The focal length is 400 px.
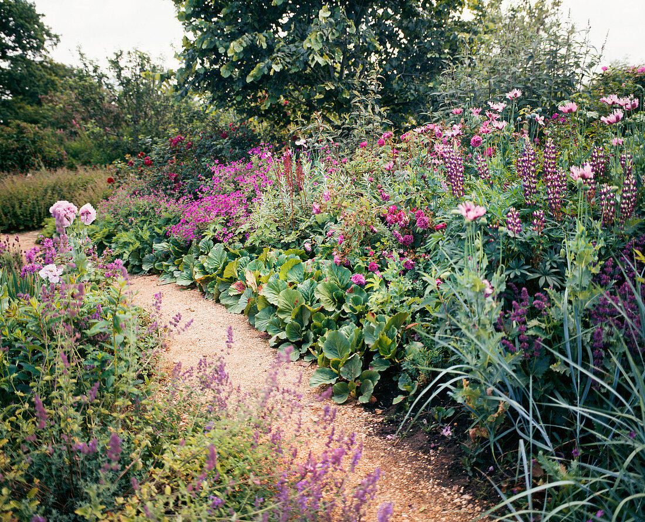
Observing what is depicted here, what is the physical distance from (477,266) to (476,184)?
1.20m

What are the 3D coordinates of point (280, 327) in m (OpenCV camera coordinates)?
(-0.37, 0.59, 3.58)

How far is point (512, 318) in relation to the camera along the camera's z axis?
1915mm

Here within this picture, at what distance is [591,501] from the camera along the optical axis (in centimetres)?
167

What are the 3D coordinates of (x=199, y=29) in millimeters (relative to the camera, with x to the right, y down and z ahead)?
(-2262, -4234, 7391)

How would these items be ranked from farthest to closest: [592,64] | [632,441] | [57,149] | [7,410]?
[57,149] → [592,64] → [7,410] → [632,441]

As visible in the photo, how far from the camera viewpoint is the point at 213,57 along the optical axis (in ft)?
24.6

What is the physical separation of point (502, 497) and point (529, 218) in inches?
65.8

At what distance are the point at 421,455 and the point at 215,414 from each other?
114 centimetres

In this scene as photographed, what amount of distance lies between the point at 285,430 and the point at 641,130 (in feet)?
12.3

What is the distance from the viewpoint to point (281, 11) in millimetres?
7523

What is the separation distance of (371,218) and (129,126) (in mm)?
11836

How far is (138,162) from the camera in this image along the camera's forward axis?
30.9ft

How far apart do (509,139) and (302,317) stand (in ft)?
8.84

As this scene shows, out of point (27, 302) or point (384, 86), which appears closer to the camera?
point (27, 302)

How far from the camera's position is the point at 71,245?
234cm

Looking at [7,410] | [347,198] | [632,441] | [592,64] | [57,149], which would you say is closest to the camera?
[632,441]

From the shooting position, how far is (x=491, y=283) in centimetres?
188

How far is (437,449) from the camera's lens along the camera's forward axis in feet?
7.34

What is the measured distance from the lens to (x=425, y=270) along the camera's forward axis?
9.85 ft

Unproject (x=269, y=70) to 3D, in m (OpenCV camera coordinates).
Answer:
(-0.97, -3.46, 7.36)

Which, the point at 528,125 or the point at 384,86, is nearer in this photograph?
the point at 528,125

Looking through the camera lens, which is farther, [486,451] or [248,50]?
[248,50]
